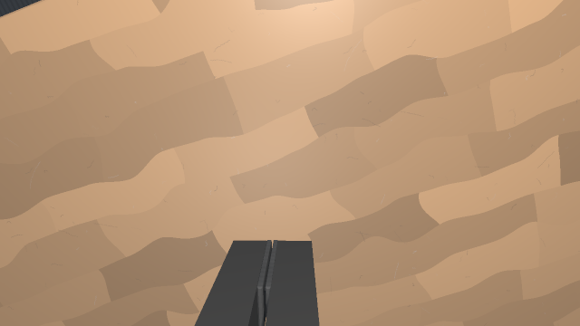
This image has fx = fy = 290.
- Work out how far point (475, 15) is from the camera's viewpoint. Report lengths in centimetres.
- 20.9 centimetres
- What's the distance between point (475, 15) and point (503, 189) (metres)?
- 0.139 metres
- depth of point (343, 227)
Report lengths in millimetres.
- 241 millimetres
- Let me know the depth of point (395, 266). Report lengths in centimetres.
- 25.0 centimetres
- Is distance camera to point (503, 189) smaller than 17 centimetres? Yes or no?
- no
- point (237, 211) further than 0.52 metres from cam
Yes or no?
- no
